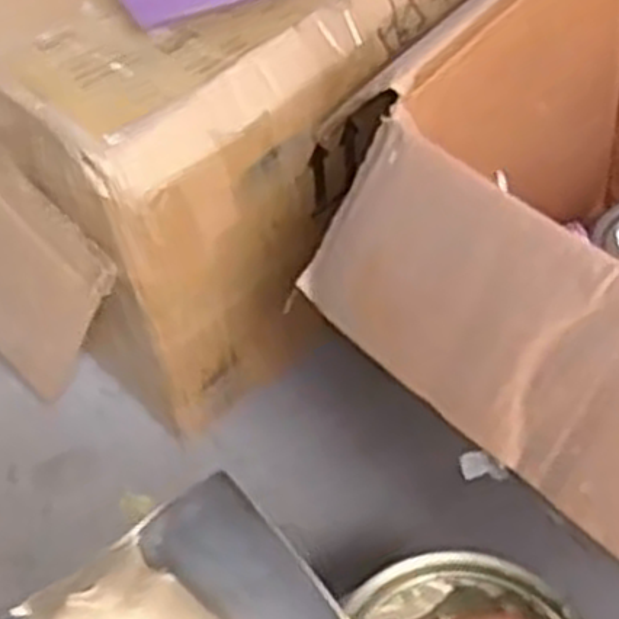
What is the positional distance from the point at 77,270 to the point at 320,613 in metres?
0.600

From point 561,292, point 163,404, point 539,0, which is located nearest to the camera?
point 561,292

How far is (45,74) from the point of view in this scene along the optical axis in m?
0.758

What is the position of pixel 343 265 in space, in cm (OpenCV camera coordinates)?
(2.0, -2.7, 68.4)

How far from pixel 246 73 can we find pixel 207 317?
19.6cm

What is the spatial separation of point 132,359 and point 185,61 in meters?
0.253

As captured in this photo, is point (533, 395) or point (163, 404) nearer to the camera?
point (533, 395)

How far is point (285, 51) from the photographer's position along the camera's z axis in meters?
0.755

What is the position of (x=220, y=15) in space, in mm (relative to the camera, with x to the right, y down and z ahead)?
(-63, -209, 800)

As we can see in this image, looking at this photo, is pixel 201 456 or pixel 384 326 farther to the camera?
pixel 201 456

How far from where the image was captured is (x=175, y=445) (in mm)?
938

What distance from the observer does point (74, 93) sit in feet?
2.430

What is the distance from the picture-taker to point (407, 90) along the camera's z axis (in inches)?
26.98

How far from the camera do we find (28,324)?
893mm

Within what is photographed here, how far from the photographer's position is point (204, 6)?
2.643 feet

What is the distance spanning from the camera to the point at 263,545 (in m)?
0.238

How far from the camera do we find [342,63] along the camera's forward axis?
0.781 m

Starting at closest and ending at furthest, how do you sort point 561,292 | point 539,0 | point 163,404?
1. point 561,292
2. point 539,0
3. point 163,404

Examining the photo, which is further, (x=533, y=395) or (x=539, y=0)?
(x=539, y=0)

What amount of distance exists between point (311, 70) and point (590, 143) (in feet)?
0.910

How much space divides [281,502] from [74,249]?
27.9 centimetres

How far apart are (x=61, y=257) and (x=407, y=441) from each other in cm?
31.3

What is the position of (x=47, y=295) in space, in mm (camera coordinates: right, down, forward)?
(-201, -10, 859)
